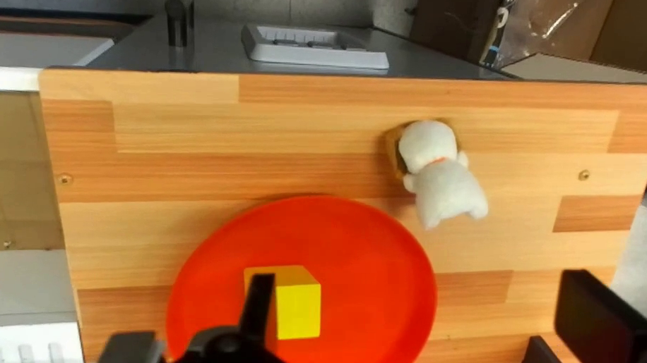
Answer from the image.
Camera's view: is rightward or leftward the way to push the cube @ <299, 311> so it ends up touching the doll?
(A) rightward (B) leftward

(A) rightward

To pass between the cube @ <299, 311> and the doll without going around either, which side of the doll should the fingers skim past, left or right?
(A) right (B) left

(B) left

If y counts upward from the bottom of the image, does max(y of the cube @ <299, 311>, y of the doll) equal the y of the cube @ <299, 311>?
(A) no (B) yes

(A) no

